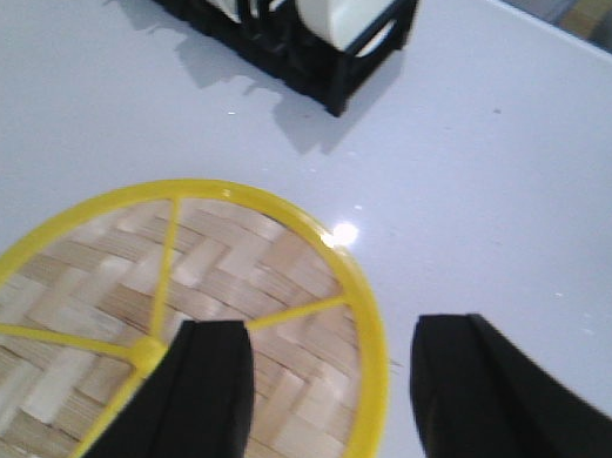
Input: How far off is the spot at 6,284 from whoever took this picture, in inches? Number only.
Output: 11.4
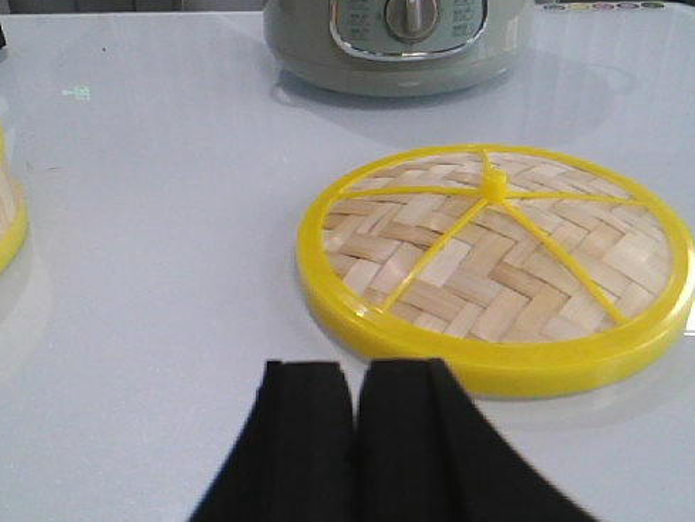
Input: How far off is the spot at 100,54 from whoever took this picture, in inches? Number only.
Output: 28.2
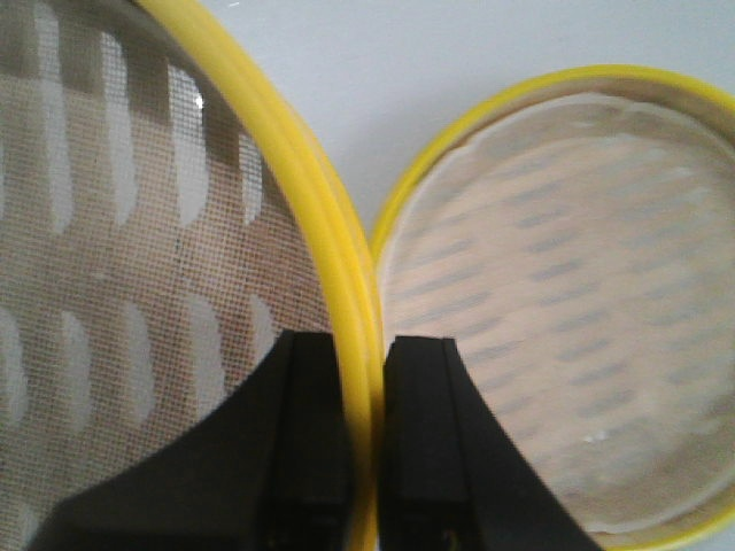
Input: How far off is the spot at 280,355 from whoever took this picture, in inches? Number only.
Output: 4.0
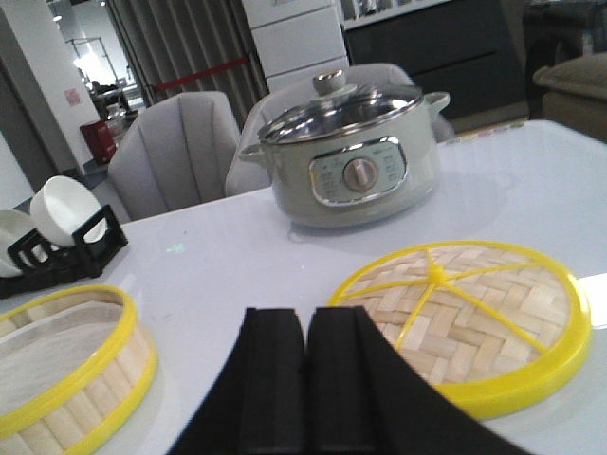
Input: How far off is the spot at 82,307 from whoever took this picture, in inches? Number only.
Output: 21.0
